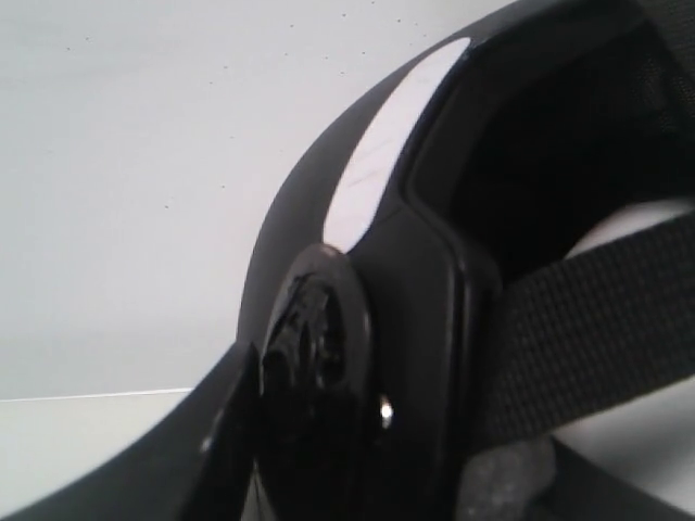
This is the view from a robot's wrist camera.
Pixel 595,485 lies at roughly 6.7cm from the camera.
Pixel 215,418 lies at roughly 8.4cm from the camera.
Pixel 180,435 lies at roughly 7.9cm from the camera.
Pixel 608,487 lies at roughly 6.7cm from the camera.
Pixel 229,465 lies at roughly 8.6cm from the camera.
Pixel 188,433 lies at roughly 7.9cm from the camera.
